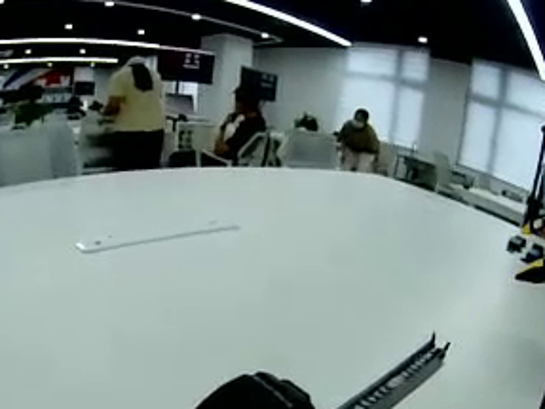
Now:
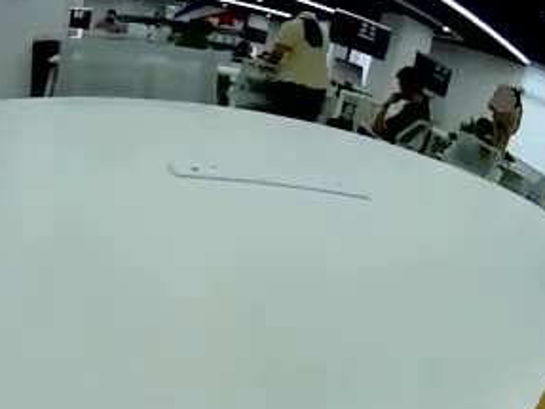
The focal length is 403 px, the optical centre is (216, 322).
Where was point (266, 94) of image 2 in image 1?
[107, 146]
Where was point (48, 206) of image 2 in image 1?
[2, 303]
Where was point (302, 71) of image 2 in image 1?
[139, 116]
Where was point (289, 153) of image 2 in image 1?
[160, 206]
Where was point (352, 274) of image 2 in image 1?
[247, 292]
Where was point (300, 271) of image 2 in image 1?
[211, 300]
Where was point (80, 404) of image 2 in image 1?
out of view
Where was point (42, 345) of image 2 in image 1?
[68, 401]
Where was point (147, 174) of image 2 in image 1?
[62, 257]
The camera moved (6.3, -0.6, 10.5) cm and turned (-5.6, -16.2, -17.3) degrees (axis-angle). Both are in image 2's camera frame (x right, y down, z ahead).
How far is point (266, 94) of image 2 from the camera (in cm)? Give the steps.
Same point in image 1: (107, 146)
Lens distortion: too large to triangulate
Estimated depth ≈ 293.7 cm
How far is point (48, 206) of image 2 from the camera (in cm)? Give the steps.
Same point in image 1: (2, 303)
Lens distortion: too large to triangulate
Estimated depth ≈ 35.5 cm
